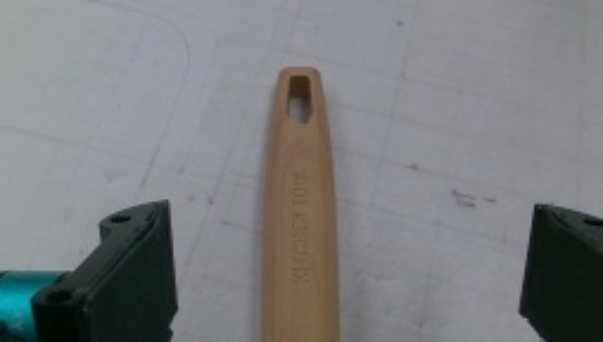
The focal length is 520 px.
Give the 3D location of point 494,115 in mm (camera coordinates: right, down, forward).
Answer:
(75, -21, 202)

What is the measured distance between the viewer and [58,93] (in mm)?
201

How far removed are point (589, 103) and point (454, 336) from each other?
11.3 centimetres

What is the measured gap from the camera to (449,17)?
22.6 centimetres

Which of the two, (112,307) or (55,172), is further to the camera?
(55,172)

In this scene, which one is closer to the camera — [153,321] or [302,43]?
[153,321]

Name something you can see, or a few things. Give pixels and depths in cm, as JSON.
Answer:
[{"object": "handle", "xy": [300, 245], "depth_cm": 15.3}]

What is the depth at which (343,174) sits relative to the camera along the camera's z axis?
0.187 m

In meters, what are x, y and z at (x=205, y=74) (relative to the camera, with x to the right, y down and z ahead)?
(-0.038, -0.038, 0.207)

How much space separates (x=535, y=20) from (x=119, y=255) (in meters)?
0.211

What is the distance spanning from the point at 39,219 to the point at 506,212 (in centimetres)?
16.3

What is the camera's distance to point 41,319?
0.220 feet

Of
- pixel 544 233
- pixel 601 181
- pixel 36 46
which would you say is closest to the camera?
pixel 544 233

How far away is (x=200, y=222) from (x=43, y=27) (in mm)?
113

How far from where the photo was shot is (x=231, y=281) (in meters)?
0.167

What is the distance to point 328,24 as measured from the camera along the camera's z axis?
22.2cm

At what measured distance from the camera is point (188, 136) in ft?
0.634

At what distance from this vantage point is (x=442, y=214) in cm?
18.0
